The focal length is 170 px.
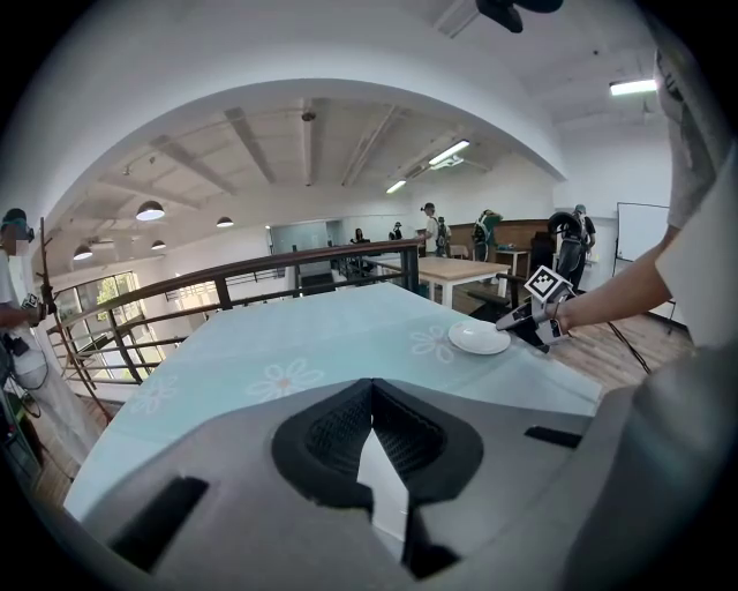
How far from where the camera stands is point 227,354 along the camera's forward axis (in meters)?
0.406

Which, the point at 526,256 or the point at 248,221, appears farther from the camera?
the point at 248,221

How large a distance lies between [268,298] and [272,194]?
5.652 metres

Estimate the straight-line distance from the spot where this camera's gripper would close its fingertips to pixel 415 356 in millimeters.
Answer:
294

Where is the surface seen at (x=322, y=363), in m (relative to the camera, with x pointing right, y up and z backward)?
(-0.106, -0.158, -0.376)

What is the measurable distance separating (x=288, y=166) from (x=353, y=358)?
19.642 ft

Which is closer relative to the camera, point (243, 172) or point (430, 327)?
point (430, 327)

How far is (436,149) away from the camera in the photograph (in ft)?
10.755

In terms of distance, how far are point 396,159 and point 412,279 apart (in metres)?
4.813

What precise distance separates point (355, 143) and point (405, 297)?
463.4 cm

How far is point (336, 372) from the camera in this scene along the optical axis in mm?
344

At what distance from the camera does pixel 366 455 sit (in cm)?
17.3

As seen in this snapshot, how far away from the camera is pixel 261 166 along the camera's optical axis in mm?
3711

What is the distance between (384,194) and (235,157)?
469.7cm

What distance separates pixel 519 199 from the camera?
9.155ft

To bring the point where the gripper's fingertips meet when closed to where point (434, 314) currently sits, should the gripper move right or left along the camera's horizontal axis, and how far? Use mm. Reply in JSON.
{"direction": "right", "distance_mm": 215}

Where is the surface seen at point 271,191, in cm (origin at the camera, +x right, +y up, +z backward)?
(-318.8, 340.1, -479.6)

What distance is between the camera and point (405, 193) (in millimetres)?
5747

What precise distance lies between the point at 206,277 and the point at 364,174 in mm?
5915

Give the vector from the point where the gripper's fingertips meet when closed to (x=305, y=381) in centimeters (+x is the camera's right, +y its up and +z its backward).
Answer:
(-13.6, -12.4, -20.8)

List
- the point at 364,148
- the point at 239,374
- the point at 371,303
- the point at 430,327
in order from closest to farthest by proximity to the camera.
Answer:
the point at 239,374
the point at 430,327
the point at 371,303
the point at 364,148

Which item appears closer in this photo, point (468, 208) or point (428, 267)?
point (428, 267)

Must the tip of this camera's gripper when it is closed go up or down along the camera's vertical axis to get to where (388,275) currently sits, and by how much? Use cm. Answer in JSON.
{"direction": "up", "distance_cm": 18.7}

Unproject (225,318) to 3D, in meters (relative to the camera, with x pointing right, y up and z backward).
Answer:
(-0.691, -0.116, -0.697)

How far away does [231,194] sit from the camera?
4.298m

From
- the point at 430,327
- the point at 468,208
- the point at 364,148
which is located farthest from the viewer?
the point at 468,208

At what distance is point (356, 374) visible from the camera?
1.097 ft
